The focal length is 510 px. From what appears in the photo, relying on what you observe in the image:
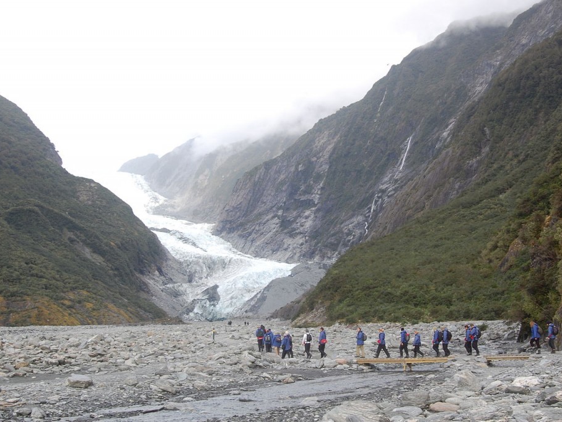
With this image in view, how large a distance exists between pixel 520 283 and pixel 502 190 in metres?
31.5

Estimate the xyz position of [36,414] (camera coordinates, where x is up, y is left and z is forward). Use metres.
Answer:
(-4.63, 5.56, 11.74)

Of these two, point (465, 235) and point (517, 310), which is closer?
point (517, 310)

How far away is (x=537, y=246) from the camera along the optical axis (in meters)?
25.2

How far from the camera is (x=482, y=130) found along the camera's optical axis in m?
79.0

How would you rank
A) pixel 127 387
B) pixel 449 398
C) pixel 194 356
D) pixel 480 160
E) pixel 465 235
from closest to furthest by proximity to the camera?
pixel 449 398, pixel 127 387, pixel 194 356, pixel 465 235, pixel 480 160

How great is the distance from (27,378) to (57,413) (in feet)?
23.0

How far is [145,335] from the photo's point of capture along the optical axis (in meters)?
35.8

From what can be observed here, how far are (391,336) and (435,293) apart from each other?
36.9 ft

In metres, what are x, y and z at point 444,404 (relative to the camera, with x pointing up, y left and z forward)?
(-3.81, -3.22, 10.05)

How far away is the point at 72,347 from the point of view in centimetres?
2632

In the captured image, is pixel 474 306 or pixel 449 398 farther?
pixel 474 306

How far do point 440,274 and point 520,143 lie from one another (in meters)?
34.5

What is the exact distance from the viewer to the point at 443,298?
127 ft

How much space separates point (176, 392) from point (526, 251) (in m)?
27.8

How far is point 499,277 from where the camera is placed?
36745mm

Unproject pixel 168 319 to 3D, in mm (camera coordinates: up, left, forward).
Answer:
(-15441, 16005, 72921)

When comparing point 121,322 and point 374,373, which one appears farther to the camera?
point 121,322

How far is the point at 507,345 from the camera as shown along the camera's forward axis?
2300cm

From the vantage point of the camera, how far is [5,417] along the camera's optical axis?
11.4 metres

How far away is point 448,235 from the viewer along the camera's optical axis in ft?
172

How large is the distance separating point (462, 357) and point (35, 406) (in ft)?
49.4

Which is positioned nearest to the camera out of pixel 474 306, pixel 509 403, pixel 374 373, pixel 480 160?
pixel 509 403
